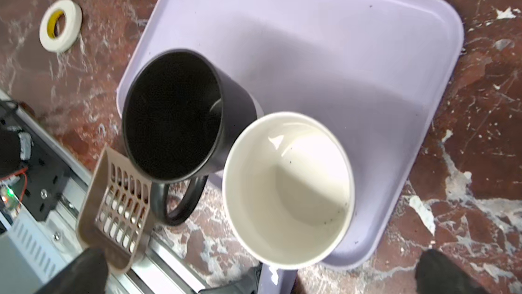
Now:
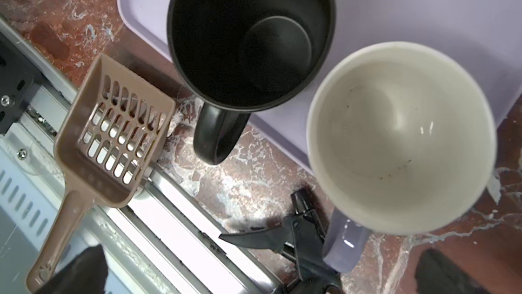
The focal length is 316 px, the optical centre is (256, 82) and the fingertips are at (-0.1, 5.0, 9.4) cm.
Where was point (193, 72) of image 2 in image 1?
[144, 157]
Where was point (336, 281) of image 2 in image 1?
out of view
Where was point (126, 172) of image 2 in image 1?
[131, 241]
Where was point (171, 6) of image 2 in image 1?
[125, 111]
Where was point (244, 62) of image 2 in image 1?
[208, 138]
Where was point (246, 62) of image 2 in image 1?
[210, 137]
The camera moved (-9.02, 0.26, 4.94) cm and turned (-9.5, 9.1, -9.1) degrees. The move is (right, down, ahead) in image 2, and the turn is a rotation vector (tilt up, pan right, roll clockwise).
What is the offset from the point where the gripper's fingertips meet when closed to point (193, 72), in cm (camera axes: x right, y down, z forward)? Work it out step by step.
Match in image 1: (144, 157)
Lens distortion: small
Without the rotation = (144, 157) rotated by (9.5, -9.1, 9.1) degrees = (80, 83)
Disparity in x = 80 - 193 = -113 px
Pixels from centre = 80 - 256 = -176 px
Depth = (focal length * move right - pixels from centre * move ahead) / disparity = (316 * (-9.02) - (-176) * 4.94) / (-113) = (-2850.32 - (-869.44)) / (-113) = -1980.88 / (-113) = 17.5 cm
Right of the camera = (x - centre x) * depth / focal length = (193 - 256) * 17.5 / 316 = -3.5 cm
Down from the camera = (y - centre y) * depth / focal length = (72 - 82) * 17.5 / 316 = -0.6 cm
Offset = (right, down, depth) - fingertips = (-3.5, -0.6, 17.5) - (-0.1, 5.0, 9.4) = (-3.4, -5.6, 8.1) cm
If I closed now, would that point be between the fingertips? no
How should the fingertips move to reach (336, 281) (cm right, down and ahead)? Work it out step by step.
Match in image 1: out of view, so can't triangulate
Depth ≈ 21.8 cm
Right of the camera ≈ 5.5 cm
Down from the camera ≈ 12.9 cm
Offset = (right, down, depth) - fingertips = (5.5, 12.9, 21.8) - (-0.1, 5.0, 9.4) = (5.6, 7.9, 12.4) cm
If I closed now, would that point be between the fingertips? no
